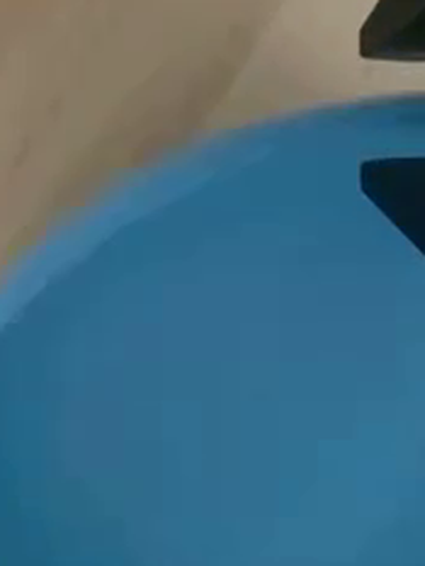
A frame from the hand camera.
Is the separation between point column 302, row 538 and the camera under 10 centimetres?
No
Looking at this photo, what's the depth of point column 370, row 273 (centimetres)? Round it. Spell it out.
Fifteen centimetres
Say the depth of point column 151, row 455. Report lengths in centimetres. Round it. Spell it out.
Sixteen centimetres
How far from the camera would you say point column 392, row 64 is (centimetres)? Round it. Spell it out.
Sixteen centimetres
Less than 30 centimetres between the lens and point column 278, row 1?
Yes
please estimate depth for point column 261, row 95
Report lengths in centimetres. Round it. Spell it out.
Sixteen centimetres
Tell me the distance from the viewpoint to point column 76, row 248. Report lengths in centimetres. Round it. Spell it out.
Thirteen centimetres
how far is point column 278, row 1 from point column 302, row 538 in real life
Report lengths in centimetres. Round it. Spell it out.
Eleven centimetres
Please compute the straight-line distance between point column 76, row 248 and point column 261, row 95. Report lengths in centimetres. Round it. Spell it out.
Five centimetres
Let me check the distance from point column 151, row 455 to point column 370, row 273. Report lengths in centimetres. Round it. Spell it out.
Five centimetres
